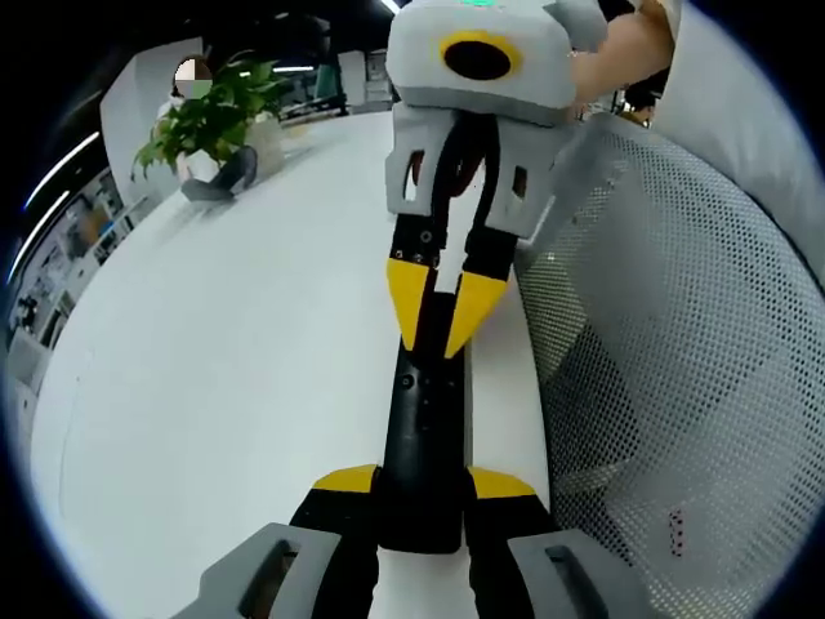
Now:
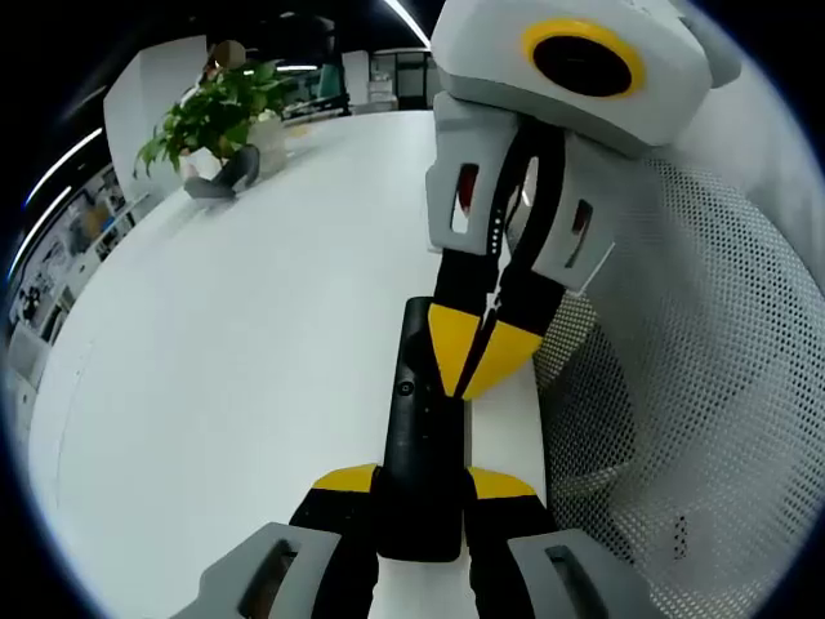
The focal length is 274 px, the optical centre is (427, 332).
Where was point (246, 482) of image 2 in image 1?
[248, 484]
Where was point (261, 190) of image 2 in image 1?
[259, 191]
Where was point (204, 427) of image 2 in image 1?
[204, 429]
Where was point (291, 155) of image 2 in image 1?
[289, 156]
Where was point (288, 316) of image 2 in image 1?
[287, 317]
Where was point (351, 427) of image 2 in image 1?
[351, 427]
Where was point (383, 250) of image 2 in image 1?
[382, 249]
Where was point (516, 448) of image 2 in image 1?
[518, 446]
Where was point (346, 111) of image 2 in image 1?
[343, 111]
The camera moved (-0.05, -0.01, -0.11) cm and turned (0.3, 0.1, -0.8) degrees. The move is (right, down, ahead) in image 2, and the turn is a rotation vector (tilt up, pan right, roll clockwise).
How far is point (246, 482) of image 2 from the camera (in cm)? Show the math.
Same point in image 1: (248, 484)
Lens distortion: too large to triangulate
Depth ~ 11.3 cm
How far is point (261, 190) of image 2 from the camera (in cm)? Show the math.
Same point in image 1: (259, 191)
Lens distortion: too large to triangulate
Depth ~ 37.5 cm
